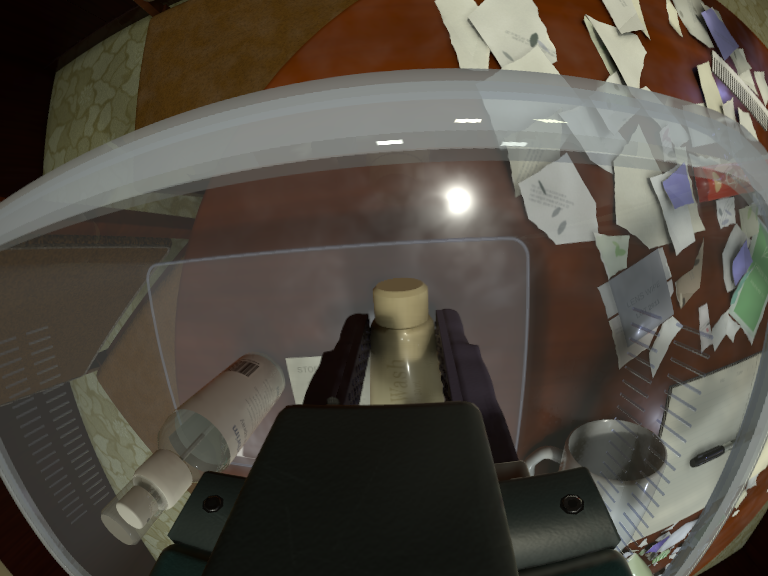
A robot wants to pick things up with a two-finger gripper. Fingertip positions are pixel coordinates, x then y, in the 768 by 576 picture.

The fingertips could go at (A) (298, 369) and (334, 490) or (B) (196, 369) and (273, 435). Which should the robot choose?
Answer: B

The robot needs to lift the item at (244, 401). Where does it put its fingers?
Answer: [[199, 363], [274, 438]]

